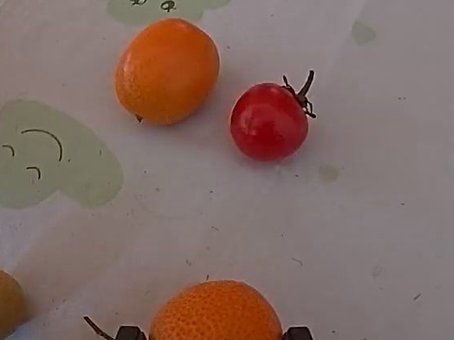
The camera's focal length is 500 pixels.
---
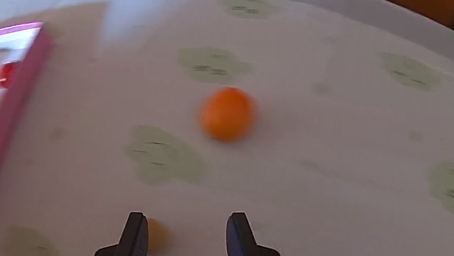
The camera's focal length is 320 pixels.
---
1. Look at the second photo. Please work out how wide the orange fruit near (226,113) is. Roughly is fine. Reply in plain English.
It measures about 0.04 m.
